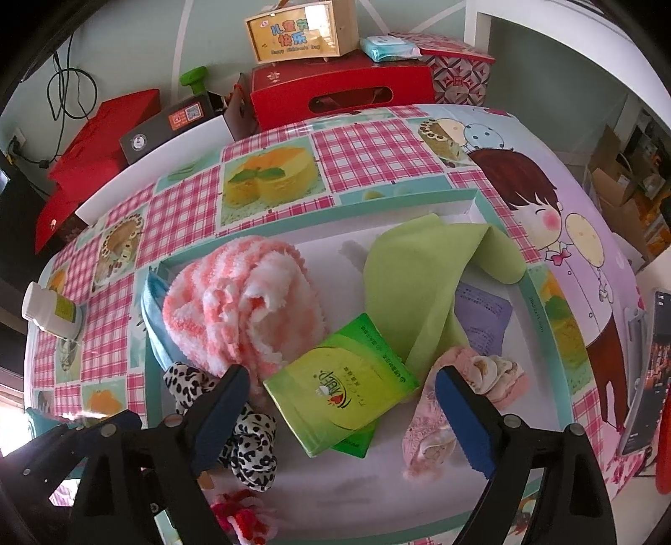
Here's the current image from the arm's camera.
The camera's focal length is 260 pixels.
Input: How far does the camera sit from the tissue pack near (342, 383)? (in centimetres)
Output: 11.5 cm
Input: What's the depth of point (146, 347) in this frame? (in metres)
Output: 0.160 m
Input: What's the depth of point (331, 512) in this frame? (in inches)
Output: 5.0 in
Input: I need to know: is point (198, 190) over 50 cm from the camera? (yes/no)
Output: no
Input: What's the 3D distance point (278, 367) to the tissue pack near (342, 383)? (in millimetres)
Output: 34 mm
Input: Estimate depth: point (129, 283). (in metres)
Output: 0.230 m
